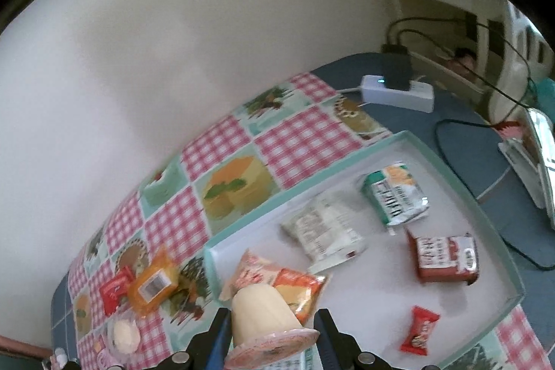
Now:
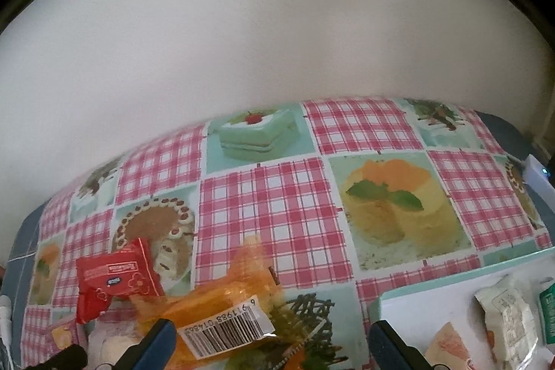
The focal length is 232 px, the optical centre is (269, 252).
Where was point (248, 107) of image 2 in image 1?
[157, 166]
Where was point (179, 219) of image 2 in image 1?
[140, 248]
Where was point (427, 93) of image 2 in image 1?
[263, 86]
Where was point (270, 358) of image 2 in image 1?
[184, 294]
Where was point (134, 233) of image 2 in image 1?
[123, 265]
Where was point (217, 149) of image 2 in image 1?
[146, 204]
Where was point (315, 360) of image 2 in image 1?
[200, 288]
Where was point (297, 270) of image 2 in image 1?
[187, 249]
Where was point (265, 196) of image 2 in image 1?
[170, 219]
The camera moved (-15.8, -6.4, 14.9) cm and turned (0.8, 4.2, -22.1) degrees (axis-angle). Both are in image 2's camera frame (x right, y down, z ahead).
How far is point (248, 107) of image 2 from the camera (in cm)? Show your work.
Same point in image 1: (157, 166)
Lens distortion: too large to triangulate
Estimated depth ≈ 27.4 cm
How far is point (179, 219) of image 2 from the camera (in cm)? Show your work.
Same point in image 1: (140, 248)
Lens distortion: too large to triangulate
Estimated depth ≈ 21.7 cm
